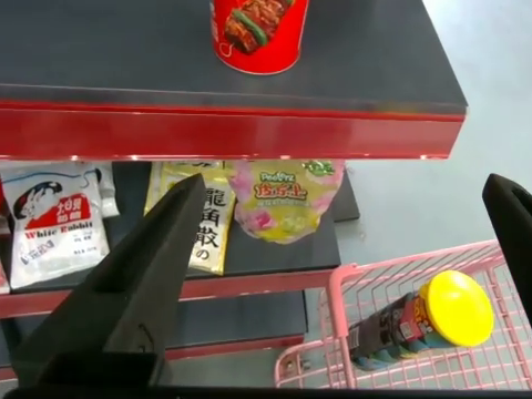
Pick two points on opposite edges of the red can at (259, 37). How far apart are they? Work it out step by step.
Physical size: about 5.7 cm
Endpoints: (213, 37), (300, 37)
Apparent size = 300 - 213 = 87 px
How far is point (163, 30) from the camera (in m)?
0.264
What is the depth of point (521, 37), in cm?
214.8
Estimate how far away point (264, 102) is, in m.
0.247
